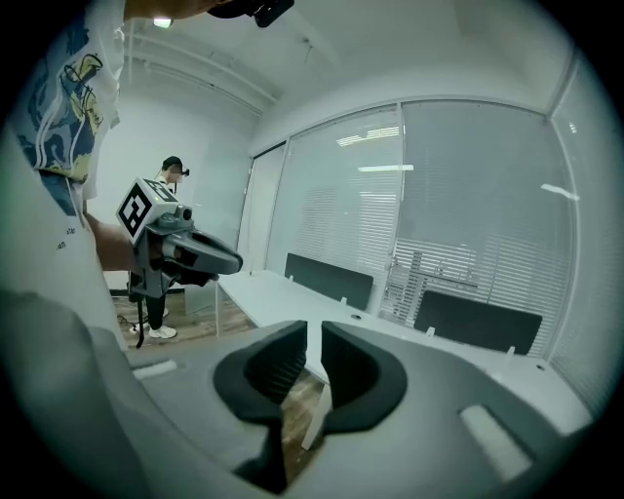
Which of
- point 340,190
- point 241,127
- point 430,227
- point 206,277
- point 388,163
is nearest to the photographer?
point 206,277

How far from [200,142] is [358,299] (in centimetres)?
304.8

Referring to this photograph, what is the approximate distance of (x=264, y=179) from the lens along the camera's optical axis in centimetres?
188.9

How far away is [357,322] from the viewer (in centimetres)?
76.1

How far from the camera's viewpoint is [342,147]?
1.114 metres

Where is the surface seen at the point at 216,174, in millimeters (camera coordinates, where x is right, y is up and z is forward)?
(-1559, 1198, 2000)

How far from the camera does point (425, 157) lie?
0.718 m

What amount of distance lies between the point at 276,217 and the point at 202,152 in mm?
1831

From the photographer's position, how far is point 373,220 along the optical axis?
92.5 centimetres

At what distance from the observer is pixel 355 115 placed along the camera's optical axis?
1041 mm

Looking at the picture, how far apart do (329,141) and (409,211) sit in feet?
3.230

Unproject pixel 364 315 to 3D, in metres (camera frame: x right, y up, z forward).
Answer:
(0.317, -0.415, 0.845)

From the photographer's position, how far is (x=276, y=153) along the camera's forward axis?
179.8cm

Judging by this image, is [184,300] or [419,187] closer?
[419,187]

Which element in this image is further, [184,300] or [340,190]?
[184,300]

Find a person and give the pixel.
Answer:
[109, 244]

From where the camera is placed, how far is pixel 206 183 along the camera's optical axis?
1.913 meters

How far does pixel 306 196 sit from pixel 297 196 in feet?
0.397
